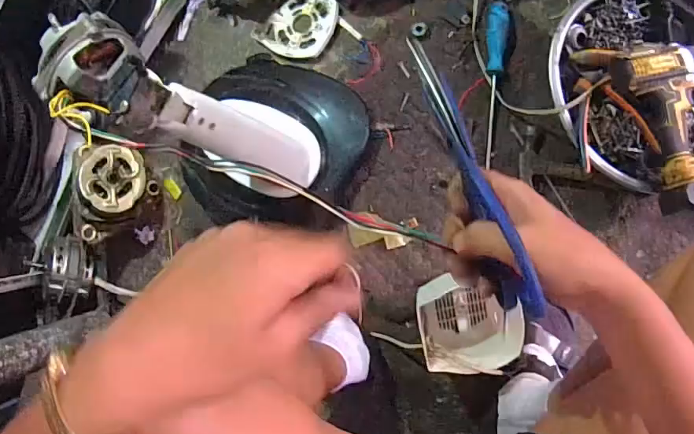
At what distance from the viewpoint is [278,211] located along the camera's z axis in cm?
68.4

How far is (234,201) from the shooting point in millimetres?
716

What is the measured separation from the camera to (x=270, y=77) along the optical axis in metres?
0.736

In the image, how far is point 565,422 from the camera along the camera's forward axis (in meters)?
0.431

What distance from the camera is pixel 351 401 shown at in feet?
2.454

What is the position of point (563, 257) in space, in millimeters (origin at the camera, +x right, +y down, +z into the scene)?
(128, 22, 269)

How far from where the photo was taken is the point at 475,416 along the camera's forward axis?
0.672 meters

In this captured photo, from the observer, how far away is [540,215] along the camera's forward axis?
0.928 feet

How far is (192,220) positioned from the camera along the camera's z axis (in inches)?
31.02

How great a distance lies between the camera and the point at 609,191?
0.642 metres

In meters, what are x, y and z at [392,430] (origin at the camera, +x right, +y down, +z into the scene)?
(0.068, 0.339, 0.721)
